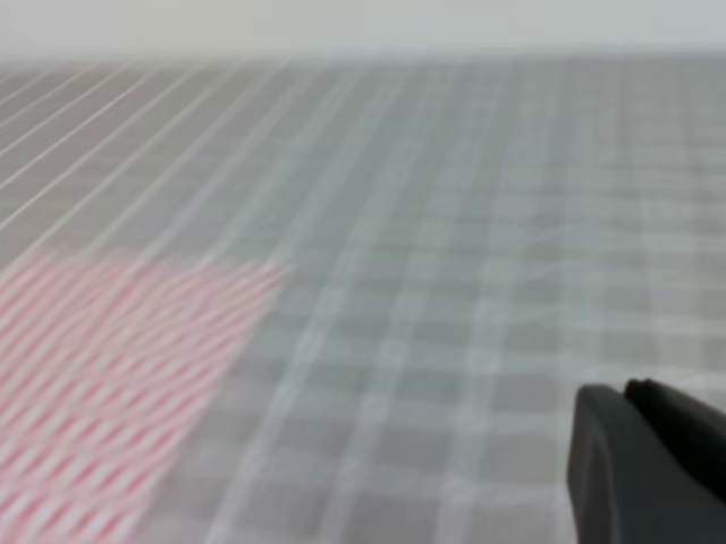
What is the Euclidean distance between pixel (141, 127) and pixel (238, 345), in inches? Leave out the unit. 12.0
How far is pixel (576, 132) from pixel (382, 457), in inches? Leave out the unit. 12.7
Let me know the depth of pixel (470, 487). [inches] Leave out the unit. 10.9
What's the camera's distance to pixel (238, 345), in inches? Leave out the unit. 14.2
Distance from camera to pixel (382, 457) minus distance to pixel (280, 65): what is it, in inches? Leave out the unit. -15.0
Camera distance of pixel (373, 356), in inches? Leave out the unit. 13.5
